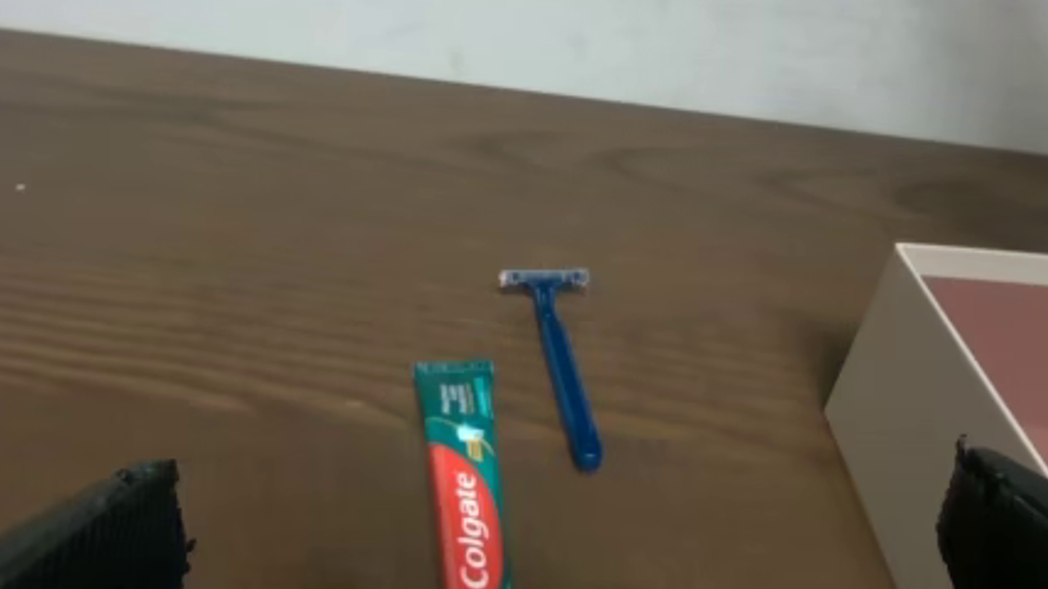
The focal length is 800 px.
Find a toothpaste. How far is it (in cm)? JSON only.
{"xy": [452, 384], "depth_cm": 32.6}
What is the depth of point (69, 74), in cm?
55.0
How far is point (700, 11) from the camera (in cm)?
58.5
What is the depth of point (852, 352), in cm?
32.9
